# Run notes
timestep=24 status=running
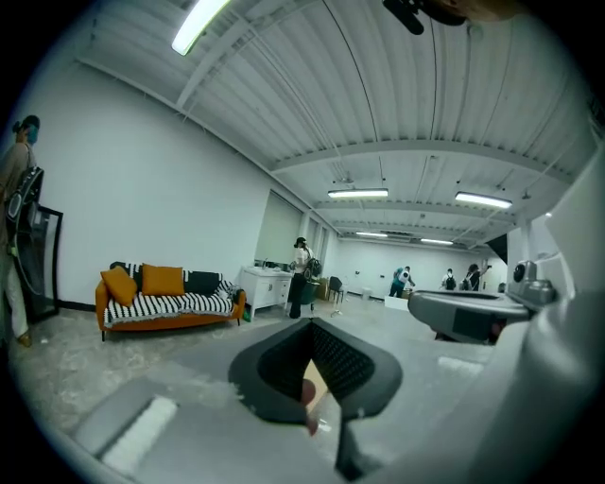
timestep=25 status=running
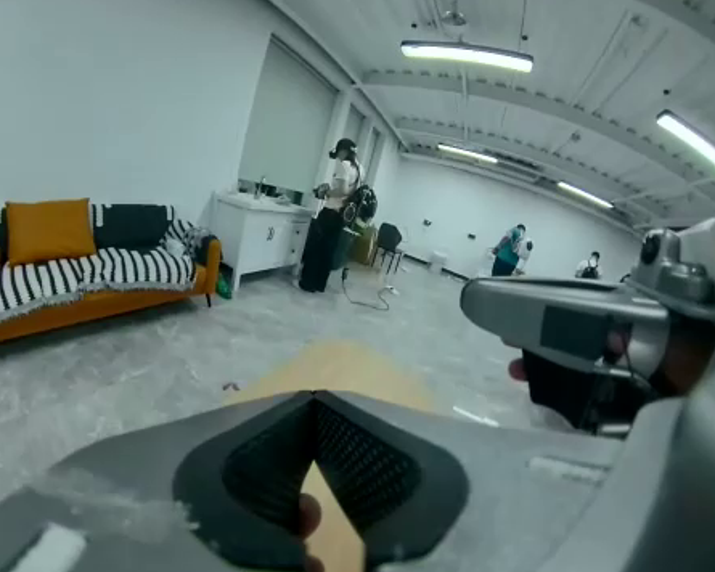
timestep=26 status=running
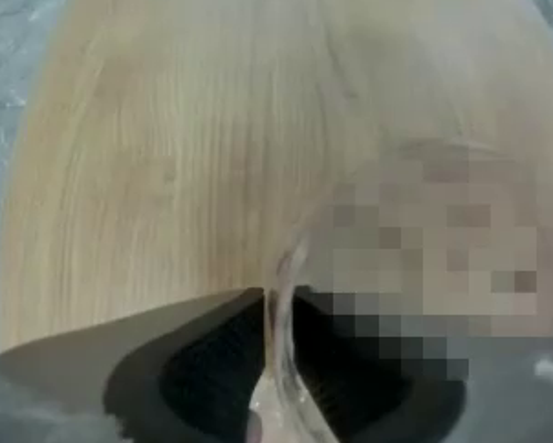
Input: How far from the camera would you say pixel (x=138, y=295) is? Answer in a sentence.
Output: From the lens, pixel (x=138, y=295) is about 0.4 ft away.
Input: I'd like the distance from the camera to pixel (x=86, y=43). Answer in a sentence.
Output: The distance from the camera to pixel (x=86, y=43) is 0.4 ft.
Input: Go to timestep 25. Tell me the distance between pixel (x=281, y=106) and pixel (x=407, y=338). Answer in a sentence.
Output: Pixel (x=407, y=338) lies at a distance from pixel (x=281, y=106) of about 9.1 ft.
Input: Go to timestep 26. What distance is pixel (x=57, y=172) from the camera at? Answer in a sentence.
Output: The image puts pixel (x=57, y=172) at a depth of 0.4 ft.
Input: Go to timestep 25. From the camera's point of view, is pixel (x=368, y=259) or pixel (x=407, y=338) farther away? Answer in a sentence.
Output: Between pixel (x=407, y=338) and pixel (x=368, y=259), the greater distance from the camera belongs to pixel (x=368, y=259).
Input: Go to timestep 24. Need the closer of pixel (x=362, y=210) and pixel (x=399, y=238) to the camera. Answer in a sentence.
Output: For pixel (x=362, y=210) versus pixel (x=399, y=238), closer to the camera is pixel (x=362, y=210).
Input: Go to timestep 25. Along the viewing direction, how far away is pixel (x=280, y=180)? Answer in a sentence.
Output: Relative to the camera, pixel (x=280, y=180) sits at a depth of 8.9 ft.
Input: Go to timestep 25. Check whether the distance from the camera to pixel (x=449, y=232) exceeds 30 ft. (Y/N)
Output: N
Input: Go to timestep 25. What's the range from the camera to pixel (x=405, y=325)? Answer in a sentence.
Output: The camera is separated from pixel (x=405, y=325) by 8.0 ft.
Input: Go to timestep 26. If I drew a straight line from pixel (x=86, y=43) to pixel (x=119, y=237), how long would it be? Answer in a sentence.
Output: distance from pixel (x=86, y=43) to pixel (x=119, y=237) is roughly 0.4 ft
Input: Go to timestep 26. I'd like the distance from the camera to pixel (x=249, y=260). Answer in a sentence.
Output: The depth of pixel (x=249, y=260) is 0.5 ft.
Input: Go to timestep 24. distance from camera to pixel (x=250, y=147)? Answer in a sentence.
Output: Seen from the camera, pixel (x=250, y=147) lies at a depth of 6.8 ft.
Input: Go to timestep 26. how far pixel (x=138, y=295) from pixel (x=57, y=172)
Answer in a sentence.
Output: The estimated distance from pixel (x=57, y=172) to pixel (x=138, y=295) is 0.3 ft.
